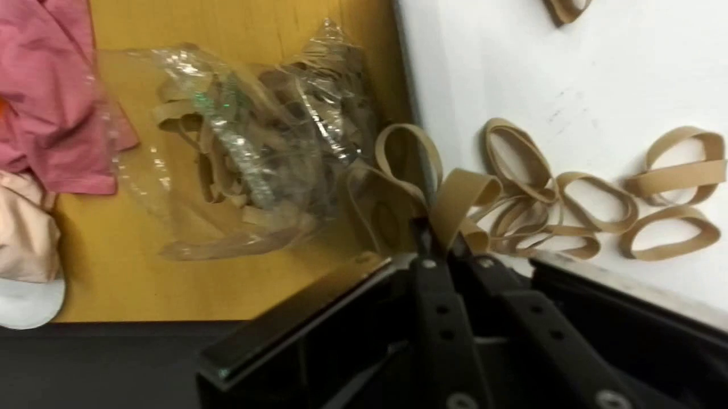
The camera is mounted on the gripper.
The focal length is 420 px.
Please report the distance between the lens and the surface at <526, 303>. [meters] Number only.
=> 0.100
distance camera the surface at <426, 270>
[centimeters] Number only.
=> 11.9
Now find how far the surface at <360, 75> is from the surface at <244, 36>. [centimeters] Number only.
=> 13.8
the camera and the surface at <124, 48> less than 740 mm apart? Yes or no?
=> yes
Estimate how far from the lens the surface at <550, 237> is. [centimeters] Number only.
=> 27.1
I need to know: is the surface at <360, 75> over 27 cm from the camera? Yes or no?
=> yes
